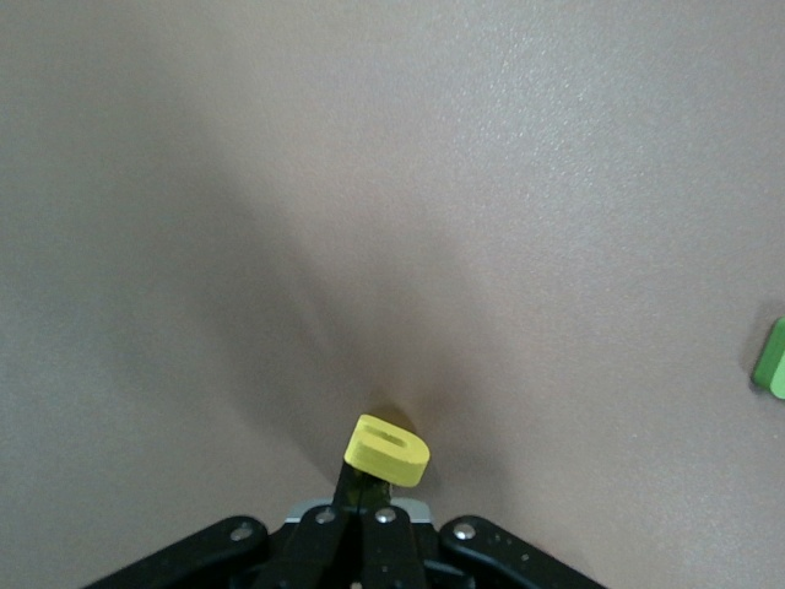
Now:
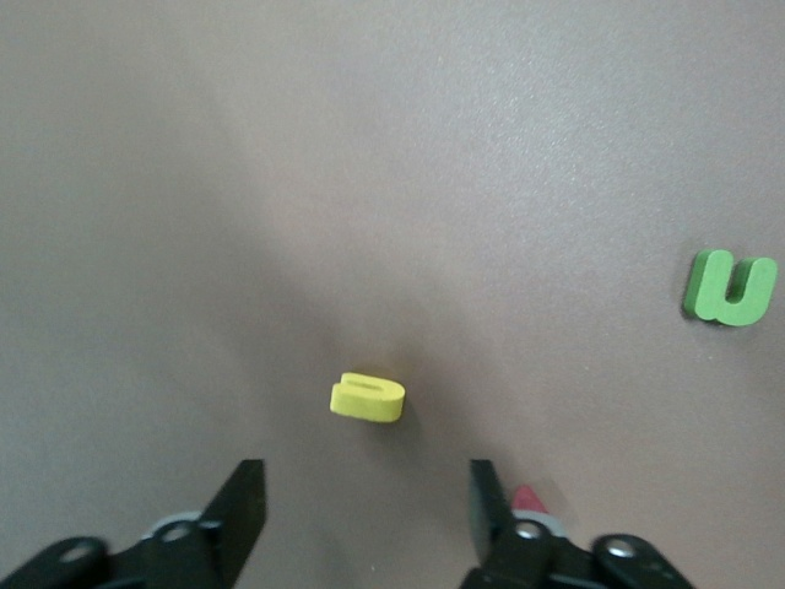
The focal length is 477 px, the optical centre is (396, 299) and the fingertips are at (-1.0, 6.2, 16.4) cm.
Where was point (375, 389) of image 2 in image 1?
[397, 443]
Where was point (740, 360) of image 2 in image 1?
out of view
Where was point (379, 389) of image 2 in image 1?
[401, 444]
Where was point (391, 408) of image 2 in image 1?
[415, 471]
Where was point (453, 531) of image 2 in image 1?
out of view
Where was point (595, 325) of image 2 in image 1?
[650, 389]
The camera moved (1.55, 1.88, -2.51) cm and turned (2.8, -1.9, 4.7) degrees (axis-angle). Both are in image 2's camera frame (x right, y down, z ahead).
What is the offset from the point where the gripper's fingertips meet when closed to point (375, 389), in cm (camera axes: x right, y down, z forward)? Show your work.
In image 1: (397, 443)
Lens distortion: small
Corrected for the turn = (397, 443) rotated by (-2.8, 1.9, -4.7) degrees = (426, 468)
Shift in y = 468 − 389 = 79 px
Pixels from centre = 468 − 299 = 169 px
Depth = (focal length × move down − pixels from centre × move ahead) ÷ shift = (477 × 1.88 − 169 × (-2.51)) ÷ 79 = (896.76 − (-424.19)) ÷ 79 = 1320.95 ÷ 79 = 16.7 cm
Right of the camera = (x − centre x) × depth ÷ focal length = (375 − 396) × 16.7 ÷ 477 = -0.7 cm
Down from the camera = (y − centre y) × depth ÷ focal length = (389 − 299) × 16.7 ÷ 477 = 3.2 cm
Offset = (right, down, depth) − fingertips = (-0.7, 3.2, 16.7) − (-1.0, 6.2, 16.4) = (0.3, -3.0, 0.3) cm
Between the fingers? no
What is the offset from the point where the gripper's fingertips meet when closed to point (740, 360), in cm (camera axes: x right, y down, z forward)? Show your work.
In image 1: out of view, so can't triangulate
Depth ≈ 16.4 cm
Right of the camera ≈ 12.0 cm
Down from the camera ≈ 2.1 cm
Offset = (right, down, depth) − fingertips = (12.0, 2.1, 16.4) − (-1.0, 6.2, 16.4) = (13.0, -4.1, 0.0) cm
Between the fingers? no
